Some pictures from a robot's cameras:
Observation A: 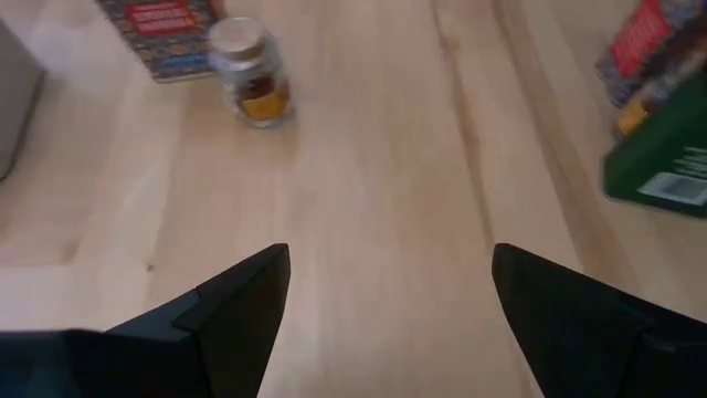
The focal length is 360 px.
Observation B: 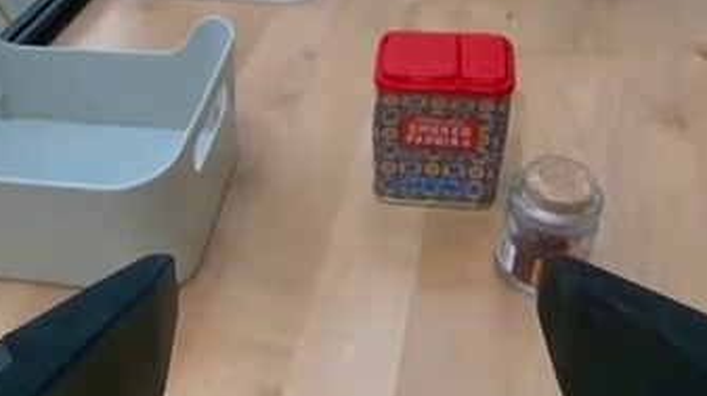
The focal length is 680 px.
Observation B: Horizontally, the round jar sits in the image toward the right.
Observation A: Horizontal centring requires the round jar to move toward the right.
